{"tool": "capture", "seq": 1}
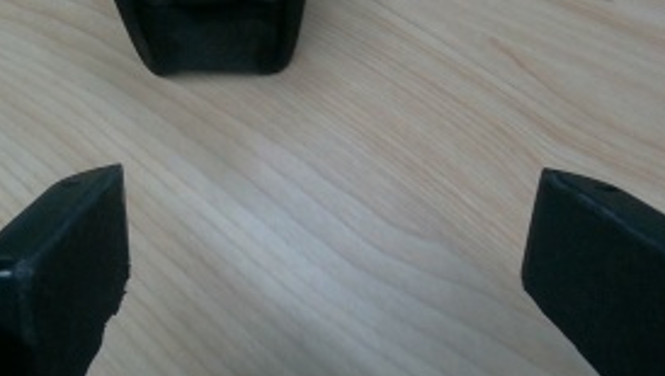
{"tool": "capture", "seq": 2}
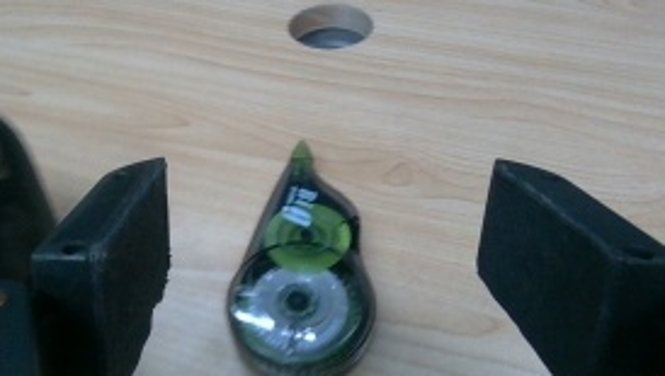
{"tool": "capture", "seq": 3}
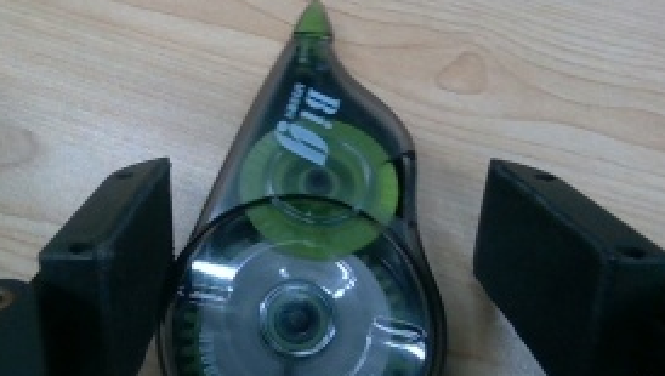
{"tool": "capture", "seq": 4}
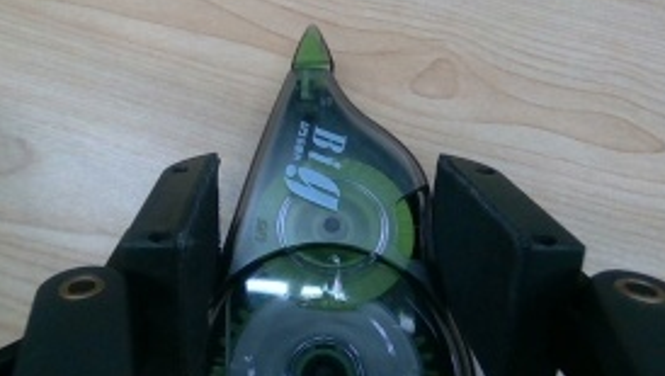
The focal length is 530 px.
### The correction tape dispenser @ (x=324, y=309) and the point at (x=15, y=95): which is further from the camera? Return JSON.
{"estimate": "point at (x=15, y=95)"}

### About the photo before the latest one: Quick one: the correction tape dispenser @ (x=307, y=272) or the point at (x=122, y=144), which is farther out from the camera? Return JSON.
{"estimate": "point at (x=122, y=144)"}

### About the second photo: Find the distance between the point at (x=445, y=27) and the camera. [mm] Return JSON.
{"estimate_mm": 306}

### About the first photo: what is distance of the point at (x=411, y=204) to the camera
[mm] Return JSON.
{"estimate_mm": 172}

